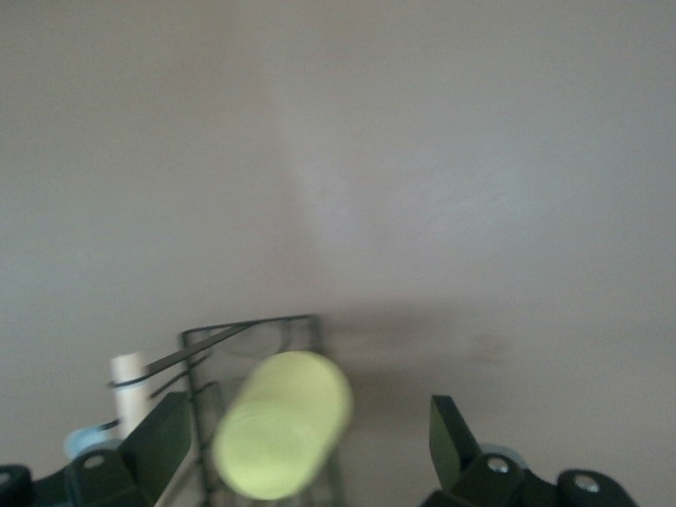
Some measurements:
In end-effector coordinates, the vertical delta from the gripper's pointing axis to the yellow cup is 3.0cm down.
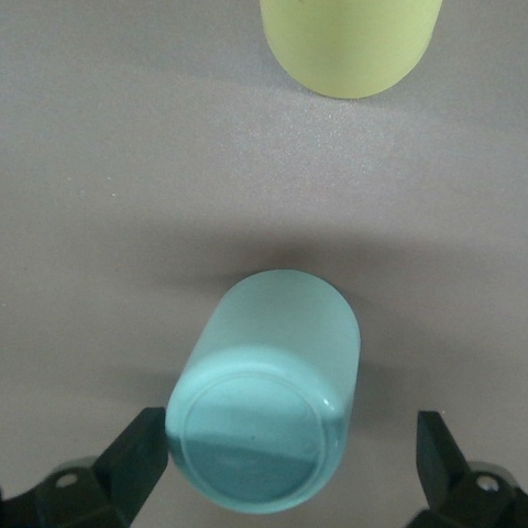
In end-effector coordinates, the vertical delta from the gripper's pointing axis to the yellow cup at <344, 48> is 13.4cm up.
